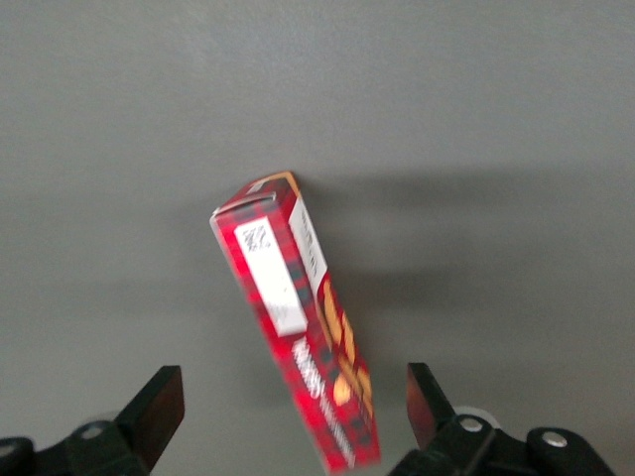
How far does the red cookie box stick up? 10.6 cm
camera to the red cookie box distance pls 22.1 cm
